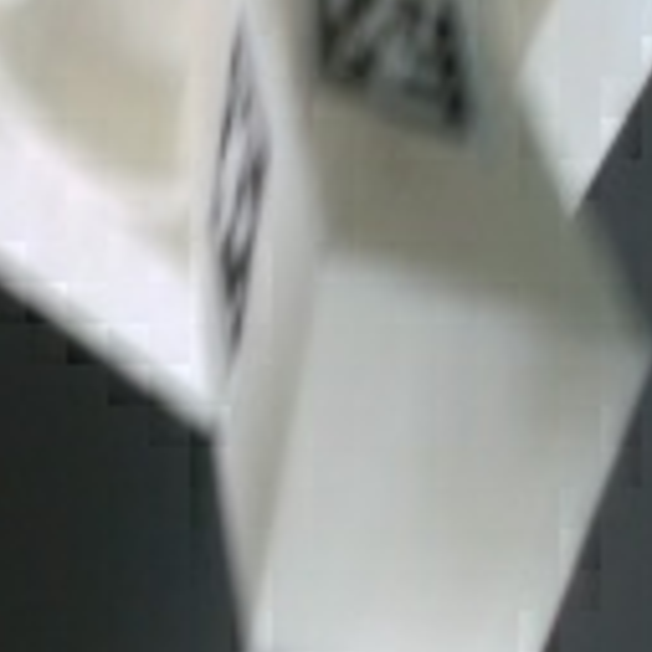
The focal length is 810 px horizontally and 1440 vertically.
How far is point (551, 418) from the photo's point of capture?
0.091 meters

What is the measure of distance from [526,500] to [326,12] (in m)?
0.042

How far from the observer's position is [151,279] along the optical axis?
171 millimetres

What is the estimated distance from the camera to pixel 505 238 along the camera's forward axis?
9.2cm

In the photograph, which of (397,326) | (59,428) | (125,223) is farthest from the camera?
(59,428)

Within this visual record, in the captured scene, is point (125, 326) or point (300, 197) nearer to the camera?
point (300, 197)

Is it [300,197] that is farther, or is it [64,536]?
[64,536]

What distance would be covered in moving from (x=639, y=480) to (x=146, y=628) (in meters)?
0.153

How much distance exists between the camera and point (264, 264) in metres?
0.101

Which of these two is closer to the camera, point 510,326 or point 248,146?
point 510,326

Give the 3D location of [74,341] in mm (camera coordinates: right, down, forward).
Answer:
(-70, 2, 219)

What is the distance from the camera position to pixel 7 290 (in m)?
0.212

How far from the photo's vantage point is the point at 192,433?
0.232 m

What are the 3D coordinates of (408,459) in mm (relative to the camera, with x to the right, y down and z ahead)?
(9, 8, 92)

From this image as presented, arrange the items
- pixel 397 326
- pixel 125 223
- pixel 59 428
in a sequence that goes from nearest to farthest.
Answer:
pixel 397 326
pixel 125 223
pixel 59 428

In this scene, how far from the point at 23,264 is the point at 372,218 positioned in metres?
0.108

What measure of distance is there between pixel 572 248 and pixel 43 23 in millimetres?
121

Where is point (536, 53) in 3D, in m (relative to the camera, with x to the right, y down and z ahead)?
(0.037, -0.027, 0.149)

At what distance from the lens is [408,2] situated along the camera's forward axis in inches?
4.47

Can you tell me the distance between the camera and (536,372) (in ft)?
0.292

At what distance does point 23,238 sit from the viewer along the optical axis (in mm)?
167

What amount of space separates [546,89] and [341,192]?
7.5 centimetres
